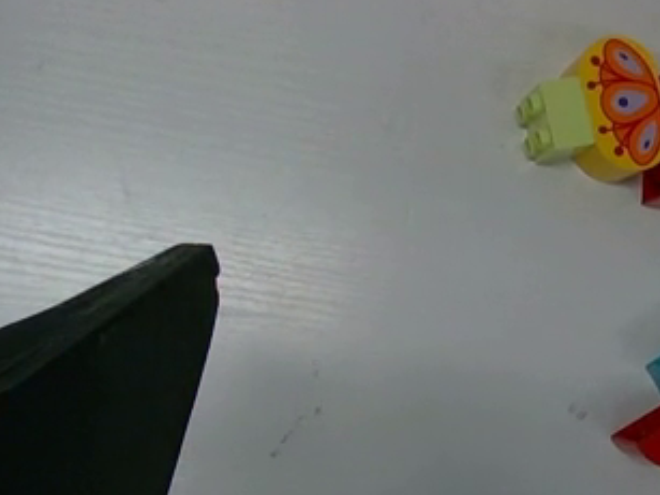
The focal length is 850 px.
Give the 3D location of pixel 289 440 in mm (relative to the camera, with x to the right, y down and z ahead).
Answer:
(-16, 80, 369)

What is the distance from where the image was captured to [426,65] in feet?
1.271

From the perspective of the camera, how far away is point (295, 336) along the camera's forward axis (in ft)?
1.225

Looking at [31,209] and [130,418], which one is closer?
[130,418]

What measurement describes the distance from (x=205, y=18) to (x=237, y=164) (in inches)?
2.68

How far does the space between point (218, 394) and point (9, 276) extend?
0.319 feet

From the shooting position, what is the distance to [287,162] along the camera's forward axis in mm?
380

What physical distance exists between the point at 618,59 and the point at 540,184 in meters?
0.067

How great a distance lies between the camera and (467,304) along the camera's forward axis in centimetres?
37.8

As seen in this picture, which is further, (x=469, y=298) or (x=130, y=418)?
(x=469, y=298)

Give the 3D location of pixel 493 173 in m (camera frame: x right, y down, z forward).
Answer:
(0.075, -0.034, 0.384)

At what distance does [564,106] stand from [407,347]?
0.126 m

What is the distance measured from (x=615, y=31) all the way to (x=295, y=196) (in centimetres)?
17.6

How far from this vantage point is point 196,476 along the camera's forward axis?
0.366 metres

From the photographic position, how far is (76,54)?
380mm

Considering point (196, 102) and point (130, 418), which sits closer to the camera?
point (130, 418)

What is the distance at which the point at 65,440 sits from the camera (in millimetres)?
105

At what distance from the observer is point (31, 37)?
1.247ft

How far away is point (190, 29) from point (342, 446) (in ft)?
0.636

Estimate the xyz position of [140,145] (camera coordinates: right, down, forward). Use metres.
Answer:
(-0.080, -0.044, 0.378)

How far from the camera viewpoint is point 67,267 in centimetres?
37.2
